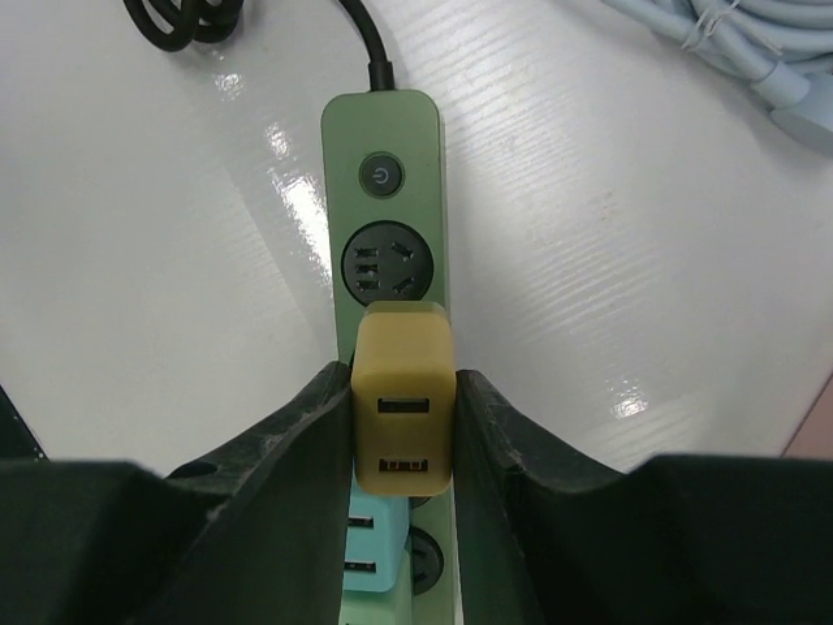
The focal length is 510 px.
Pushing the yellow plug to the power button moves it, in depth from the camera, farther
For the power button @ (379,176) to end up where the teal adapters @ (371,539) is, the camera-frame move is 0.002 m to the left, 0.130 m down and 0.016 m back.
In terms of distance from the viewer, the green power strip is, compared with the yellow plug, farther.
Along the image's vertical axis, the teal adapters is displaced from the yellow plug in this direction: down.
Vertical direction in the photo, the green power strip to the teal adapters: down.
